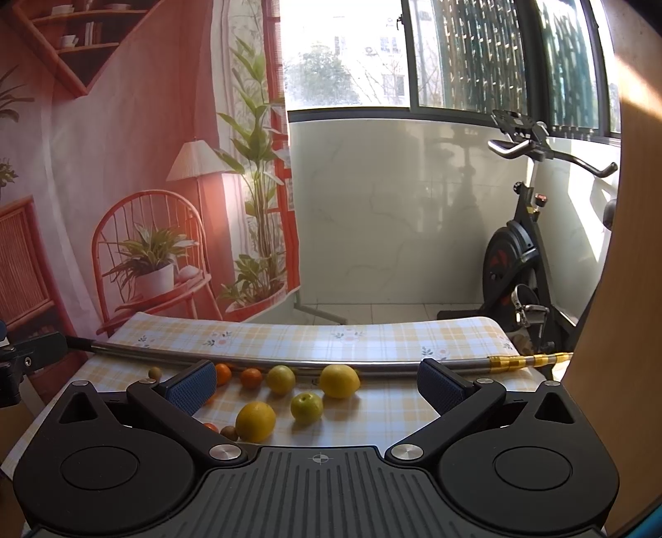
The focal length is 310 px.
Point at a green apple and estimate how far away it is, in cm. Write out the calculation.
Location: (306, 407)
Edge pixels: (292, 415), (322, 400)
Apparent size = sqrt((322 - 292)**2 + (415 - 400)**2) = 34 px
Real size ~ 4.8 cm
Distance = focal length * real size / apparent size = 310 * 4.8 / 34 = 43.8 cm
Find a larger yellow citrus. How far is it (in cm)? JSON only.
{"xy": [255, 421], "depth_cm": 38.3}
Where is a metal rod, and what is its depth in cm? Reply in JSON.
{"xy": [269, 364], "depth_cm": 52.2}
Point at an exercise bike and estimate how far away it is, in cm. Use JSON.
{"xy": [521, 265], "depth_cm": 98.0}
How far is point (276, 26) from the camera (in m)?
0.961
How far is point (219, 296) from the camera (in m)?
1.127
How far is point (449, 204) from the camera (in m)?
1.409
